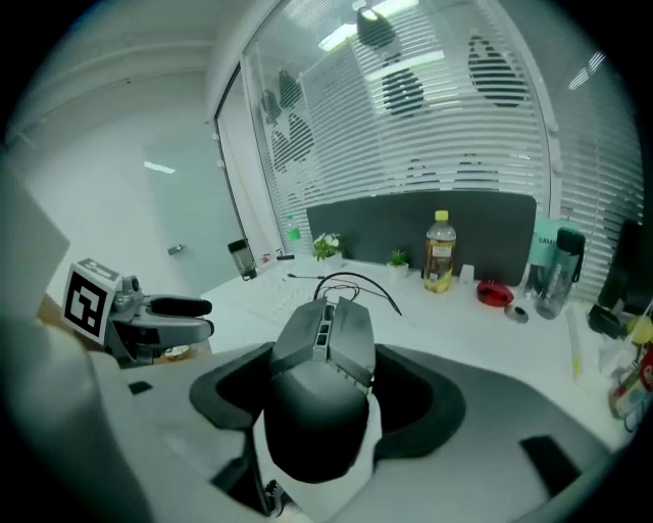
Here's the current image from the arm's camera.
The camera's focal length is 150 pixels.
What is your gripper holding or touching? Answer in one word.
Mouse
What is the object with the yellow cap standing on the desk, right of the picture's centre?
It is a clear plastic bottle with a label and some yellowish liquid in it.
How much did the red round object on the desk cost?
I can't tell what it cost from a photo.
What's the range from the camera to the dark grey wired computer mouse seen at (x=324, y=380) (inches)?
3.0in
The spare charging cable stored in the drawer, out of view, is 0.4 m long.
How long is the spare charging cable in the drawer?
The spare charging cable is 0.4 m long.
